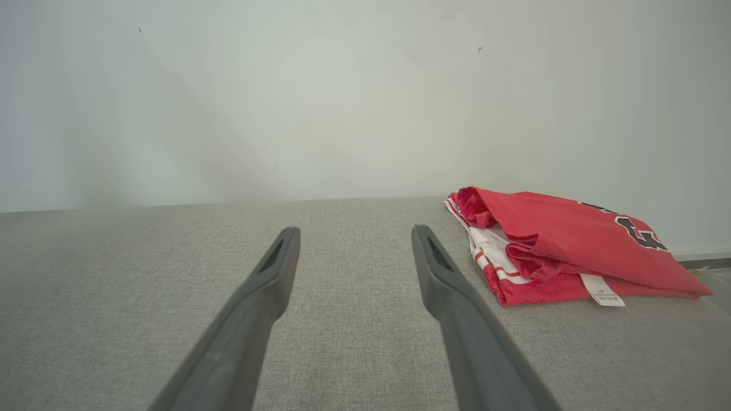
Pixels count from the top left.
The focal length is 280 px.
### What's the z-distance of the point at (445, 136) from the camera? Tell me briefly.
Depth: 533 mm.

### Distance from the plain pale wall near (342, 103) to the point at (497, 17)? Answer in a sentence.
The distance is about 287 mm.

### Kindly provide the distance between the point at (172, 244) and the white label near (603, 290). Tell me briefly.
Around 421 mm, point to point.

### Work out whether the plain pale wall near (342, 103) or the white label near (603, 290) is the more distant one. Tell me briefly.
The plain pale wall.

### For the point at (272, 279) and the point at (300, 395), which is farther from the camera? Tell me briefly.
Farther: the point at (300, 395)

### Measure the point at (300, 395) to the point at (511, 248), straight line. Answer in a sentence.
The distance is about 207 mm.

